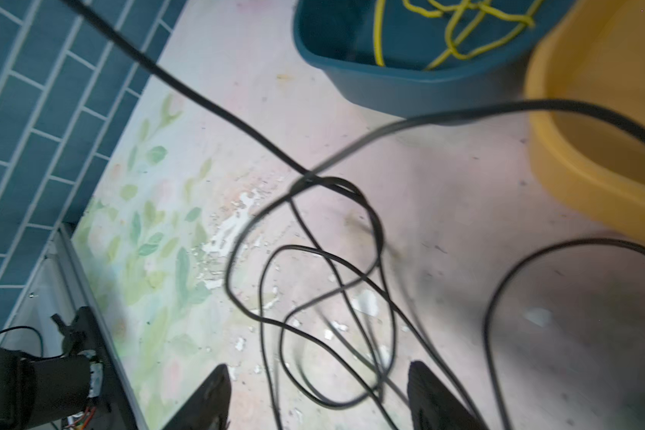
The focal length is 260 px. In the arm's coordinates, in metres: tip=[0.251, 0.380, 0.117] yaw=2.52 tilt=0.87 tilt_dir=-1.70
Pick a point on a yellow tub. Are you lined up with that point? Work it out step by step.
Yellow tub: pixel (603, 60)
Spot straight below the gripper: (384, 342)
Error right in the picture ≈ 0.140 m
Error up in the picture ≈ 0.148 m
Picture right, in the arm's axes = (cos(yaw), sin(yaw)) = (cos(2.52), sin(2.52)) = (-0.813, 0.582)
Picture up, in the arm's axes = (-sin(yaw), cos(yaw)) = (-0.582, -0.813)
Move = error right × picture right + error up × picture up = 0.140 × (-0.813, 0.582) + 0.148 × (-0.582, -0.813) = (-0.200, -0.039) m
New position = tip + move = (0.251, 0.380) + (-0.200, -0.039) = (0.051, 0.341) m
Length of the move = √((-0.200)² + (-0.039)²) = 0.204 m
Lined up (within 0.02 m)? 0.204 ≥ 0.02, so no
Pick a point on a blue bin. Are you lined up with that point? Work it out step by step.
Blue bin: pixel (397, 89)
Spot straight below the gripper: (384, 342)
Error right in the picture ≈ 0.035 m
Error up in the picture ≈ 0.135 m
Picture right, in the arm's axes = (cos(yaw), sin(yaw)) = (cos(2.52), sin(2.52)) = (-0.813, 0.582)
Picture up, in the arm's axes = (-sin(yaw), cos(yaw)) = (-0.582, -0.813)
Move = error right × picture right + error up × picture up = 0.035 × (-0.813, 0.582) + 0.135 × (-0.582, -0.813) = (-0.107, -0.089) m
New position = tip + move = (0.251, 0.380) + (-0.107, -0.089) = (0.144, 0.291) m
Length of the move = √((-0.107)² + (-0.089)²) = 0.139 m
Lined up (within 0.02 m)? 0.139 ≥ 0.02, so no
